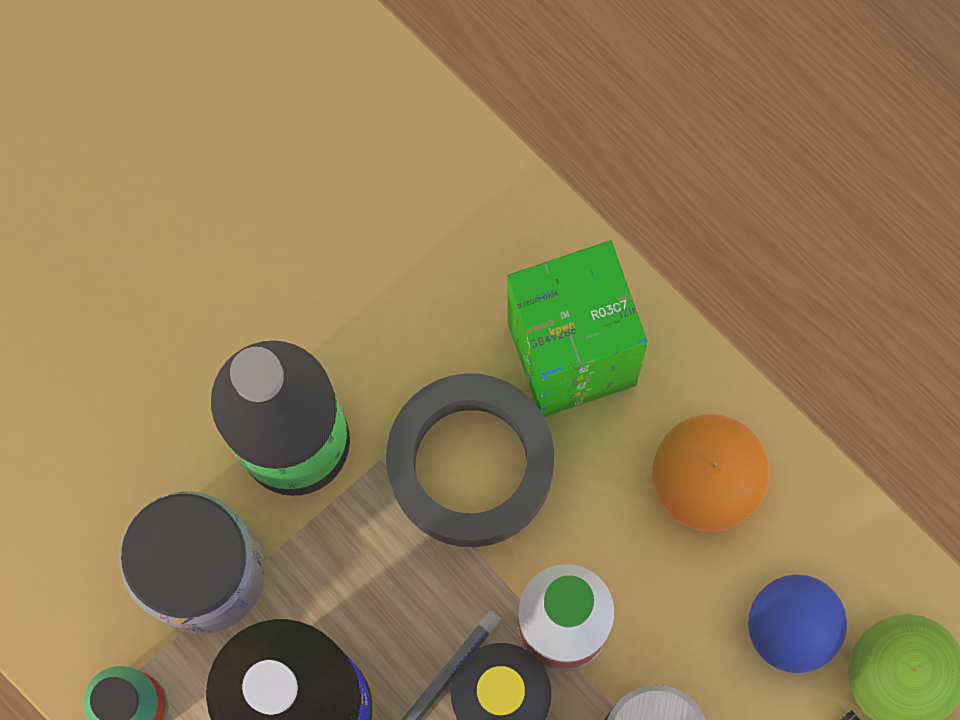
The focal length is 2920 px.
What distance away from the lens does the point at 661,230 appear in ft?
8.795

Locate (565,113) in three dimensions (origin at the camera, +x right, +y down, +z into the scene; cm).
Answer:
(7.9, -22.8, 269.9)

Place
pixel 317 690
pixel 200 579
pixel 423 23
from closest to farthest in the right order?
pixel 317 690 → pixel 200 579 → pixel 423 23

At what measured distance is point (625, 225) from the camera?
8.799 feet

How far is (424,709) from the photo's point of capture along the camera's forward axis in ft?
6.412

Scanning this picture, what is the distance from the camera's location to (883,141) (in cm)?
269.1

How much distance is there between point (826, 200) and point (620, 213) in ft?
0.622

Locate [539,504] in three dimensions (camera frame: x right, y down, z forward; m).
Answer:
(0.040, 0.096, 1.939)

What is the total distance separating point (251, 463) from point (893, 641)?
434 millimetres

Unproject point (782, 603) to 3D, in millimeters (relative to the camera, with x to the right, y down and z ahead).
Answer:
(198, 159, 1911)

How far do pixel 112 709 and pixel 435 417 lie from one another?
294 mm

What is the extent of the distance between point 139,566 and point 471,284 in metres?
0.316

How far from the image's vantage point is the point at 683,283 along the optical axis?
2.673 meters

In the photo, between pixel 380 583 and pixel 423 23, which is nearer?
pixel 380 583

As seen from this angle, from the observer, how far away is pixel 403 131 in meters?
2.027

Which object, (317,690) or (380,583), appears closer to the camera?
(317,690)

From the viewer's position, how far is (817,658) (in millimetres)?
1914

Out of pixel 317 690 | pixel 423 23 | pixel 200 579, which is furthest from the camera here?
pixel 423 23

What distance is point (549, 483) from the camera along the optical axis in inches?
76.29

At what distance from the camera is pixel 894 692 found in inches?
74.59

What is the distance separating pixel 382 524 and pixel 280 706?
0.342 m

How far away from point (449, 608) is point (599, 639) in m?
0.178

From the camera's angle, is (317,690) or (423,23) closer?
(317,690)
